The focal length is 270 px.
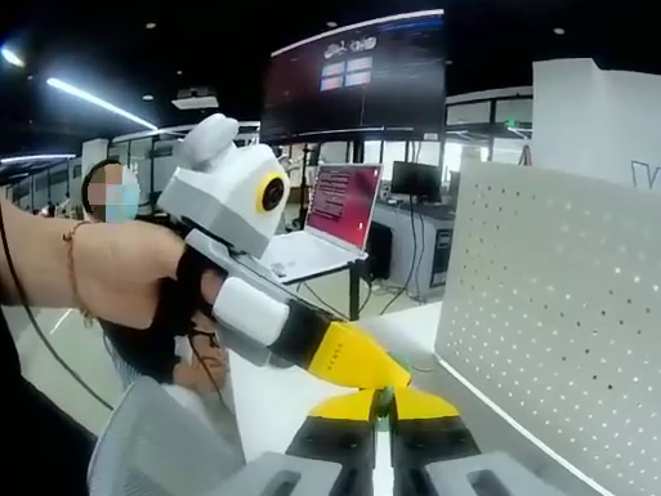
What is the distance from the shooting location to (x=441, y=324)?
1.492 ft

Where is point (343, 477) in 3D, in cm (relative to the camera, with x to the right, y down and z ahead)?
(0.0, 5.4, 4.8)

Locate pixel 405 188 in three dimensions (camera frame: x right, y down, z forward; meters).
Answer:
(0.788, -0.646, 2.812)

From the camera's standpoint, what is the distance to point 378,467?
0.264m

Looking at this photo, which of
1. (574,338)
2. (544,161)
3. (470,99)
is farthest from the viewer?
(470,99)

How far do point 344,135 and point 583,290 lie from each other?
61.8 centimetres

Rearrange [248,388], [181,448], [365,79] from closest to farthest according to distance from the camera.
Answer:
[181,448] < [248,388] < [365,79]

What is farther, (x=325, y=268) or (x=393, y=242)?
(x=393, y=242)

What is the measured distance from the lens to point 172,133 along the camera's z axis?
16.104 feet

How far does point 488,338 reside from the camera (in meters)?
0.346

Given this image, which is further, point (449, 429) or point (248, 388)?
point (248, 388)

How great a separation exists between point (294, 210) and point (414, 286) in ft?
9.778

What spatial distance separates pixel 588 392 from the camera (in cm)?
17.6

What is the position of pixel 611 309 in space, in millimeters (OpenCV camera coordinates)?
(289, 63, 164)

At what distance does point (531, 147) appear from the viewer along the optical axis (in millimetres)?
2091

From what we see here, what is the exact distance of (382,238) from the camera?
2664 millimetres

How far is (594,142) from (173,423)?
309.5 centimetres

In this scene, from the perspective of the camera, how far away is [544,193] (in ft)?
0.810

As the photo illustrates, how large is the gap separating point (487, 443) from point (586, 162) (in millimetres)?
2676

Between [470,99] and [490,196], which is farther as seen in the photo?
[470,99]

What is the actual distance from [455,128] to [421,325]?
441.6 centimetres

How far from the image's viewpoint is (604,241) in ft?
0.571

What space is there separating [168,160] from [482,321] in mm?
6423
